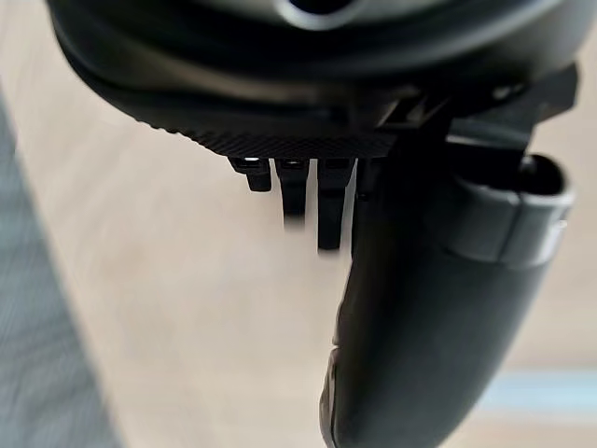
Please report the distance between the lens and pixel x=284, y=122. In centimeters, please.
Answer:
About 5.0 centimeters.
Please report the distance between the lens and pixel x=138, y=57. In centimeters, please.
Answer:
About 4.0 centimeters.
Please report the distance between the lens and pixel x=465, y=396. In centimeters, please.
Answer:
About 5.7 centimeters.
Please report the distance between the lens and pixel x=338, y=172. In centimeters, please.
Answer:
About 13.1 centimeters.
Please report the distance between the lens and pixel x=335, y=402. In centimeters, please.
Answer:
About 7.2 centimeters.
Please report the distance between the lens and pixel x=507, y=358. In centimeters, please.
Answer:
About 18.4 centimeters.
